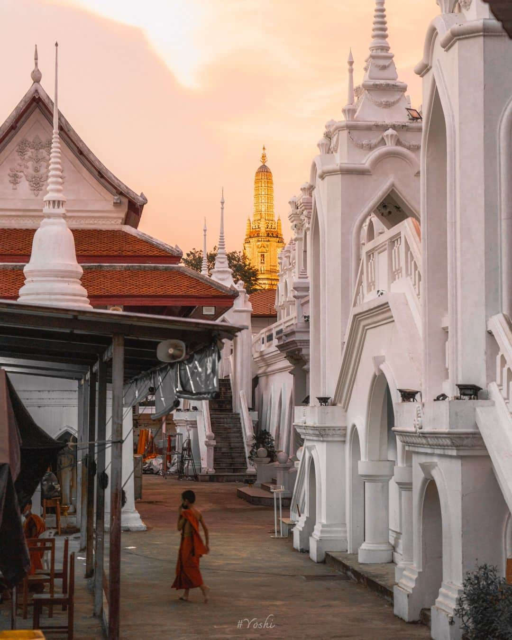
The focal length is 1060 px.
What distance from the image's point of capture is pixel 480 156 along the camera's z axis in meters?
9.41

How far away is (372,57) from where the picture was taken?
17.9 m

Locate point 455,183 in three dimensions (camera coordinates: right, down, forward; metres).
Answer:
(1.81, -1.24, 9.62)

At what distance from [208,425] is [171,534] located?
17.5 metres

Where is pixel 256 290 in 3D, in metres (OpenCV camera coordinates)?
(0.02, -2.07, 74.25)

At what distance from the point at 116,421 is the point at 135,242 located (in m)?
15.4

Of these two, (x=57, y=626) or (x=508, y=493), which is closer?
(x=508, y=493)

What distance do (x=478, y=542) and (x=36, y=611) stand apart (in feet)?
13.1

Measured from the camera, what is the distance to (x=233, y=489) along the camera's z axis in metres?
32.3

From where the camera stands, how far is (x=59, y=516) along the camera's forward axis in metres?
19.5

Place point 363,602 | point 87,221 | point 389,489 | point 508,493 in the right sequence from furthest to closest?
point 87,221, point 389,489, point 363,602, point 508,493

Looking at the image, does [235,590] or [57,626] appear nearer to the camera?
[57,626]

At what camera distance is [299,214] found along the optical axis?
38500 millimetres

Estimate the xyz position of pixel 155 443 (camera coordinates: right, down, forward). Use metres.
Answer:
(-5.04, 6.19, 53.41)

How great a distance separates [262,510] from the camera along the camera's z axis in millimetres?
25562

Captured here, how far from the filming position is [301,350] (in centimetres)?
2572

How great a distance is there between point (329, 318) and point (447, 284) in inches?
252

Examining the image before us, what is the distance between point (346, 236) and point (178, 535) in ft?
23.3

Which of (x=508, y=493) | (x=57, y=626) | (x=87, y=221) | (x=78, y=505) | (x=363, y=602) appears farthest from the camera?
(x=87, y=221)

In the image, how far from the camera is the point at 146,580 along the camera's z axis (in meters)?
14.4

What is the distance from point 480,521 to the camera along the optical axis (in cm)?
912

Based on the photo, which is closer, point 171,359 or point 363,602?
point 171,359

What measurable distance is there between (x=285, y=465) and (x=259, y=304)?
90.3 ft
